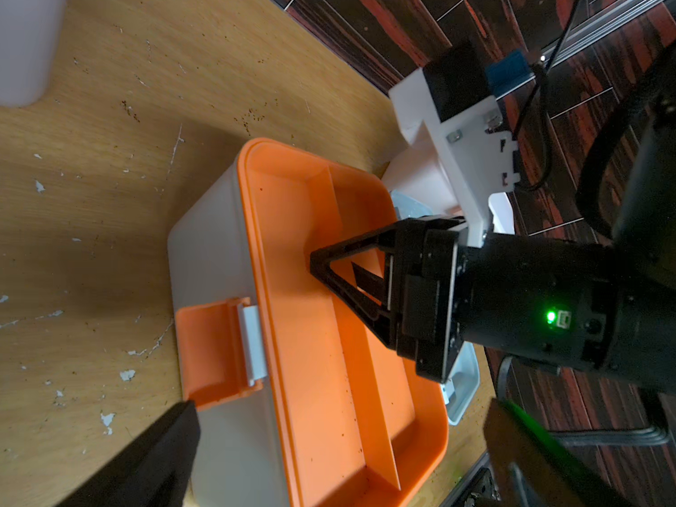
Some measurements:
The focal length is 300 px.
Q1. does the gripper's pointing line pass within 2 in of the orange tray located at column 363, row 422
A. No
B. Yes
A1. A.

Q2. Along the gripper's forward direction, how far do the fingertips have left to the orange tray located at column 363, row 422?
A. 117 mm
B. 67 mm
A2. B.

